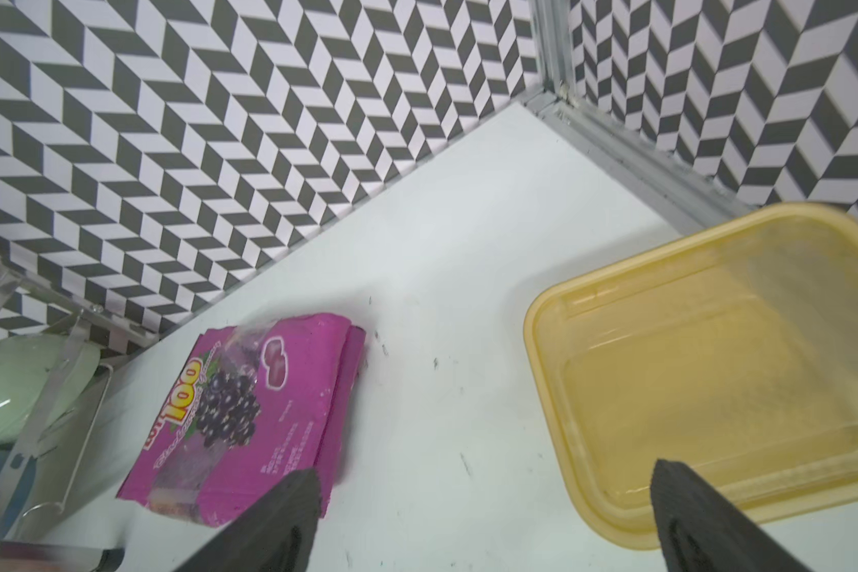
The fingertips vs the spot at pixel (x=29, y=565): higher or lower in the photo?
higher
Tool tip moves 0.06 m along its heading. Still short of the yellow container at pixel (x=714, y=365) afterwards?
yes
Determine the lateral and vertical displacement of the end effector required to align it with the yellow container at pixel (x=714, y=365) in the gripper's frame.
right by 0.15 m and down by 0.05 m
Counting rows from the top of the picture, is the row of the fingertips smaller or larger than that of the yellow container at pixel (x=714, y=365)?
larger
